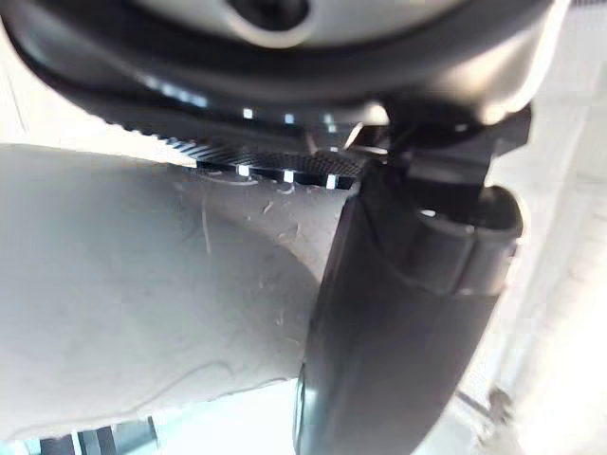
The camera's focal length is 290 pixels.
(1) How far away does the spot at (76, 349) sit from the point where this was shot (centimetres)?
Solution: It's about 6.0 cm away.
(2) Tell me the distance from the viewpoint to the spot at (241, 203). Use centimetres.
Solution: The spot at (241, 203) sits about 9.5 cm away.
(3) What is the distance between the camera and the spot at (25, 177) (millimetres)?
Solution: The depth is 63 mm.
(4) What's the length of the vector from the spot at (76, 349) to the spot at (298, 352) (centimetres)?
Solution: Best guess: 5.3 cm.
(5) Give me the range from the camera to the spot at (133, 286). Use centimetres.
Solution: 6.8 cm from the camera.
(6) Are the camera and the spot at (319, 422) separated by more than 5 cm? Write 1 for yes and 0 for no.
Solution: 1
